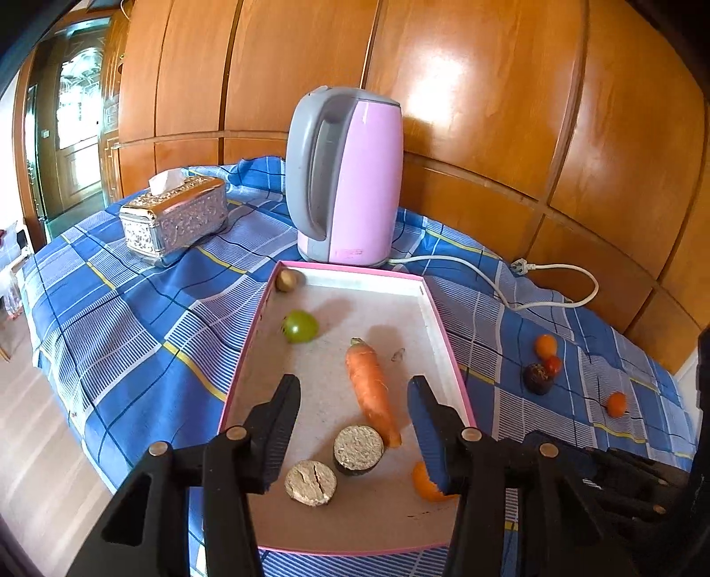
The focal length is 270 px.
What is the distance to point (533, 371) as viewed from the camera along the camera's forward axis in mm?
264

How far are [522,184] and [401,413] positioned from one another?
1.484 feet

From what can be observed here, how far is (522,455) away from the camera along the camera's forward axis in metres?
0.065

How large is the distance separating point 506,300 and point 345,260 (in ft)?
0.872

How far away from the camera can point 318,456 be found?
180 millimetres

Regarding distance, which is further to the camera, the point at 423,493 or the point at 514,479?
the point at 423,493

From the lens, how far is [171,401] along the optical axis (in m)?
0.182

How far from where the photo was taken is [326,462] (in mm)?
177

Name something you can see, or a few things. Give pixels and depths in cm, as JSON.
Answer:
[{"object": "blue checked desk", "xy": [133, 320], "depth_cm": 24.7}]

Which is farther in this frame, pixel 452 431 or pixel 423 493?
pixel 423 493

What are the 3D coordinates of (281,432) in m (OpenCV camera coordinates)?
(-0.025, 0.043, 0.086)

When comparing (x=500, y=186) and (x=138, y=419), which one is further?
(x=500, y=186)

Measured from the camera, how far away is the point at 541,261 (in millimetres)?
449

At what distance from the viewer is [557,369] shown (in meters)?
0.275

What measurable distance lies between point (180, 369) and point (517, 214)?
1.860 feet

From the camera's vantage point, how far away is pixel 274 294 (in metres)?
0.302

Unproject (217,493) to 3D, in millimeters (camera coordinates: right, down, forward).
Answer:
(-33, 45, 50)

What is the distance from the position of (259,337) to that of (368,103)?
0.909ft
